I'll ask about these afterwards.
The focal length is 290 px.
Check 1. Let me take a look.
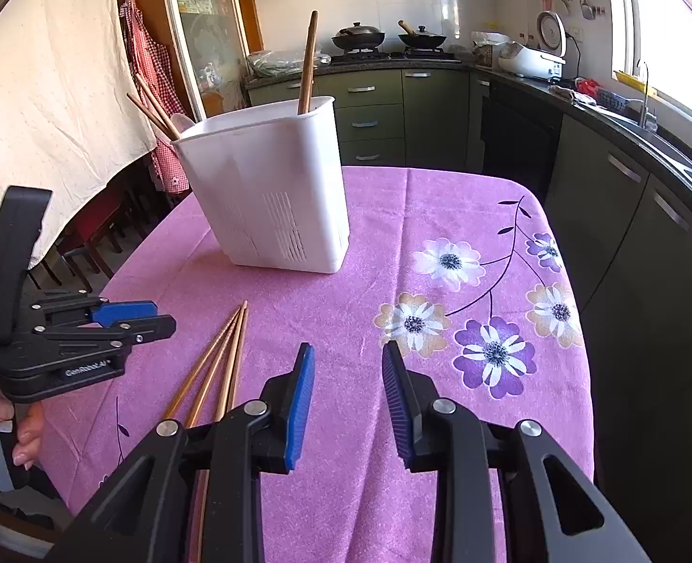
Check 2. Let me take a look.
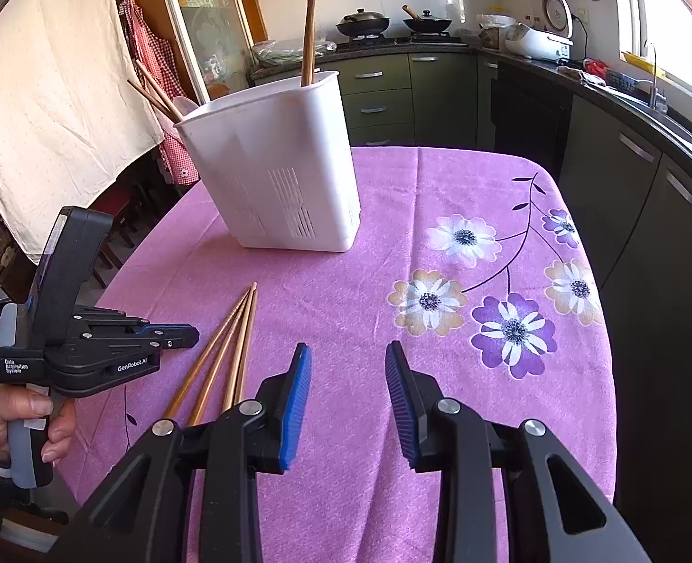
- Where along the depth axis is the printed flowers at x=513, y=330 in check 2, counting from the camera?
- 192 mm
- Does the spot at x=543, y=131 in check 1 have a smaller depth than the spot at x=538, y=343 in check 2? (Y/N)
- N
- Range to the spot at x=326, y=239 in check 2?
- 267 mm
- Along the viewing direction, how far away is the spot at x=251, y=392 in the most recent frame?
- 199 mm
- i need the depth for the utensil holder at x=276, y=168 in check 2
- 214 mm
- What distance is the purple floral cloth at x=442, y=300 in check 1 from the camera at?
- 248 mm
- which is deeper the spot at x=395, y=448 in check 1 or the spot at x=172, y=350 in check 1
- the spot at x=172, y=350 in check 1
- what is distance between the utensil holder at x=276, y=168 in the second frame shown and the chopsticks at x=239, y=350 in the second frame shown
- 148 mm
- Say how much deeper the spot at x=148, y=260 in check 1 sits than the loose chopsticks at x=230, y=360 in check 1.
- 129 mm
